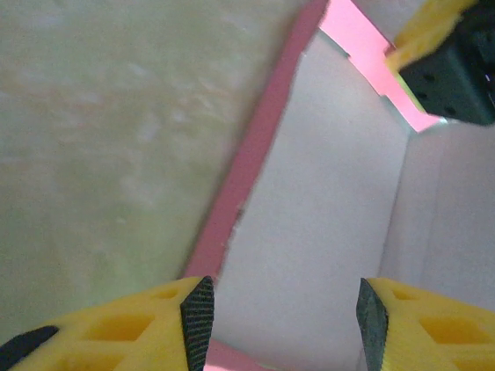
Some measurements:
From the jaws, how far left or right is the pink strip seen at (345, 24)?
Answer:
Right by 3.6 cm
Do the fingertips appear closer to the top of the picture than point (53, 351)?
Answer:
Yes
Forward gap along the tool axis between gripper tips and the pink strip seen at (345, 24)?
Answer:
16.3 cm
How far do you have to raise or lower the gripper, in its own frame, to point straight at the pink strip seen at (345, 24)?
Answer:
Up by 4.4 cm
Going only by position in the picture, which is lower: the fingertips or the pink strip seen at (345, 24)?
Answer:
The fingertips
